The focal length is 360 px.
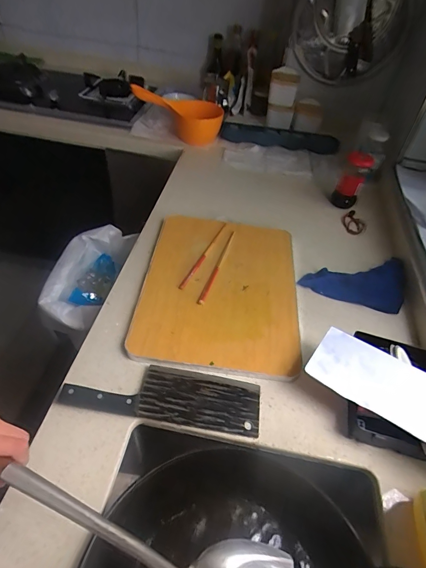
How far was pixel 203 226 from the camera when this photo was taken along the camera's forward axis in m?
0.805

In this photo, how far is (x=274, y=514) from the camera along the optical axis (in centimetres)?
50.2

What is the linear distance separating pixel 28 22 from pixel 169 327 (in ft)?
5.126

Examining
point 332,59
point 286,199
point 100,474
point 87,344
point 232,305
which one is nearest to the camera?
point 100,474

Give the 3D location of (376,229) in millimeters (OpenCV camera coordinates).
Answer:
(415, -138, 908)

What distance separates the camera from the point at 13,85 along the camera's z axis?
129.9cm

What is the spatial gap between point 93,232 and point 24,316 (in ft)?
3.382

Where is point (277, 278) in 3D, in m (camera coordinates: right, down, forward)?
(0.132, -0.011, 0.728)

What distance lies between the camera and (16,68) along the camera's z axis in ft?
4.434

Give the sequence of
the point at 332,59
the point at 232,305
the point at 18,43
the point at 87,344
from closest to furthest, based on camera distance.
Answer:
the point at 87,344 → the point at 232,305 → the point at 332,59 → the point at 18,43

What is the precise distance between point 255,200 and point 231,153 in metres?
0.184

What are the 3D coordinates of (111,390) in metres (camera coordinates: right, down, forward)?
(-0.155, 0.162, 0.546)

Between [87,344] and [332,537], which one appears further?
[87,344]

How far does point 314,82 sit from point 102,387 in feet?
3.957

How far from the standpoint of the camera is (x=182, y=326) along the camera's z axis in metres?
0.632

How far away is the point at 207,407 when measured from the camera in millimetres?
540

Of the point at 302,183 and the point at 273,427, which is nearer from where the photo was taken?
the point at 273,427

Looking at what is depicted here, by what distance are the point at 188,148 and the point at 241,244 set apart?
19.78 inches

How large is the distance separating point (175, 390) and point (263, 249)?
377 millimetres

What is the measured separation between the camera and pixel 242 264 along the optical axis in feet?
2.455

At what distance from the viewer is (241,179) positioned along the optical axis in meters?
1.076

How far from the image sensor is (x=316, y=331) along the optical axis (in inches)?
26.11

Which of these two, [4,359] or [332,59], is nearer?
[332,59]
